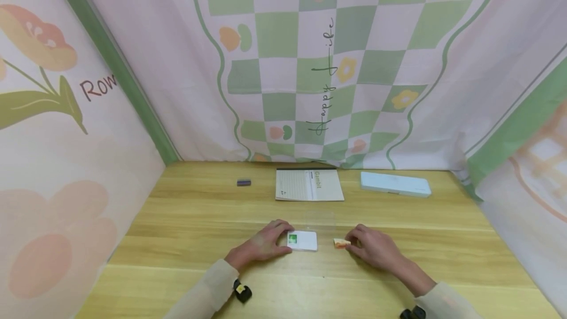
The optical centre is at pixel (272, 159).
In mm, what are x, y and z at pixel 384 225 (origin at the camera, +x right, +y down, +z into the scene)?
(301, 196, 568)

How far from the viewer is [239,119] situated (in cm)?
59.9

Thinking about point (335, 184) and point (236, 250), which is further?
point (335, 184)

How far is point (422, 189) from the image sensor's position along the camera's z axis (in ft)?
2.103

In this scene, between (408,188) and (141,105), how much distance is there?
32.94 inches

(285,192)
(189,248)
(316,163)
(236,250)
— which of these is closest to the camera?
(236,250)

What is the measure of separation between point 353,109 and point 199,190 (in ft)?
1.820

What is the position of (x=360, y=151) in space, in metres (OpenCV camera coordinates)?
(0.284, -0.028, 0.686)

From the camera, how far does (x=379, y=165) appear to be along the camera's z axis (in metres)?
0.728

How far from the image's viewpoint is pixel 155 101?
1.975ft

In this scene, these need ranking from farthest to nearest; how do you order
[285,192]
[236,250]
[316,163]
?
[316,163] → [285,192] → [236,250]

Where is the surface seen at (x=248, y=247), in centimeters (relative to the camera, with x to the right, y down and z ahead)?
(-5.7, 22.4, 48.5)

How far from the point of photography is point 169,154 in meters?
0.779

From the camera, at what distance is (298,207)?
64.4 cm

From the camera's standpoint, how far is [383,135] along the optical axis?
652mm

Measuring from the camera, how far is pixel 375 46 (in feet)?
1.532

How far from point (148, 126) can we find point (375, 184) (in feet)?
2.420

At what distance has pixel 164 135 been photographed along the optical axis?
2.346ft

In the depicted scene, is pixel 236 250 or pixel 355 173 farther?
pixel 355 173

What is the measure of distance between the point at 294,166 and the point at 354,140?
9.05 inches

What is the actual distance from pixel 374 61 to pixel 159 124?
639mm

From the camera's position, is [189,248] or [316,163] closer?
[189,248]

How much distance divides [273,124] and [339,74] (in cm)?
21.4
